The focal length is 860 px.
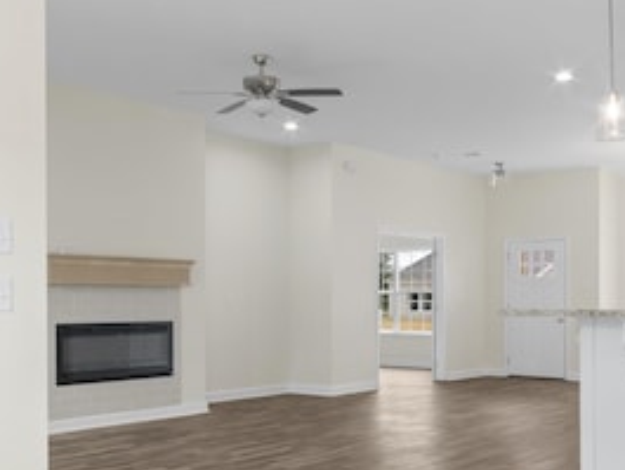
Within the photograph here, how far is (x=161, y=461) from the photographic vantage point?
19.2ft

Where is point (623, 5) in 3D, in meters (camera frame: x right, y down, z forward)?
(1.88, -1.38, 5.12)

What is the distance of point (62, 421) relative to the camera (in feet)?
23.4

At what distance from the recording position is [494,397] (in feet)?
30.9

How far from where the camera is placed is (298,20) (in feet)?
18.1

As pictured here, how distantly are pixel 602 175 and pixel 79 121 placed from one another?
691 cm

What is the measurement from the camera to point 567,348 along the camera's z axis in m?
11.3

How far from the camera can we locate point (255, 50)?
6.19 m

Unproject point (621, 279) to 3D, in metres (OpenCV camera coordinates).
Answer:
(4.22, 0.61, 11.53)

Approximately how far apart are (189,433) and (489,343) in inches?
239

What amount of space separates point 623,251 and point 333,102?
573 cm

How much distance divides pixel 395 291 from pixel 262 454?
753 centimetres

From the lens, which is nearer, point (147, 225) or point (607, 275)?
point (147, 225)

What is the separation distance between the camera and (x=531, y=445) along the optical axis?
6441mm

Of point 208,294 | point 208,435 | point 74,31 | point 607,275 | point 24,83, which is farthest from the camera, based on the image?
point 607,275

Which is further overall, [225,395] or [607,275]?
[607,275]

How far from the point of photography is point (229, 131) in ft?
30.1

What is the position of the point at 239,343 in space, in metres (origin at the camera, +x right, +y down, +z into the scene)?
(-0.79, 1.19, 9.45)

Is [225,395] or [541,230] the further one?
[541,230]

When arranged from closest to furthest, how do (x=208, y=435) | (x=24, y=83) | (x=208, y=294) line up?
(x=24, y=83) → (x=208, y=435) → (x=208, y=294)

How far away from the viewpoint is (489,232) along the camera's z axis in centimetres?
1216

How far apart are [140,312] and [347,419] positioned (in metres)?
2.11

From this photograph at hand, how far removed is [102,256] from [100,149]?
92 cm
